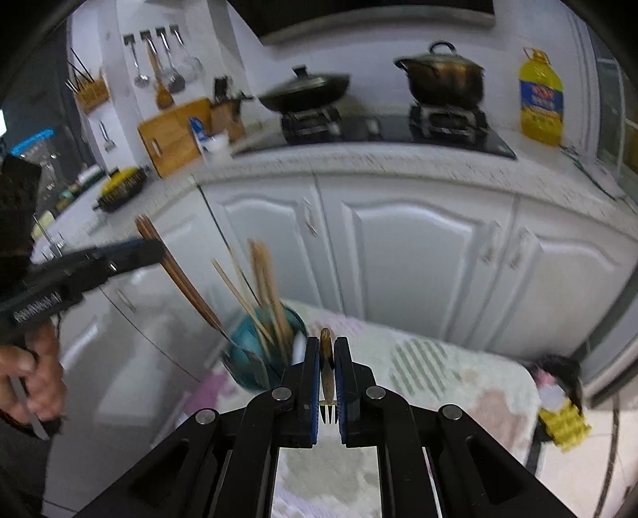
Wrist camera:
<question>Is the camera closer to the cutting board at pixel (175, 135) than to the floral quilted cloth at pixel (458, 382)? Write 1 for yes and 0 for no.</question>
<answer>0</answer>
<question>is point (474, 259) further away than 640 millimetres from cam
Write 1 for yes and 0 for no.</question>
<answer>0</answer>
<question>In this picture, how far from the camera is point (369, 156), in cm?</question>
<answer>41.8</answer>
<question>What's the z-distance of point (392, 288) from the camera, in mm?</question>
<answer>687</answer>
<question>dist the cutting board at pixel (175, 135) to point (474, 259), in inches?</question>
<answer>46.1</answer>
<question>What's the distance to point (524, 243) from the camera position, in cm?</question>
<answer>38.8</answer>
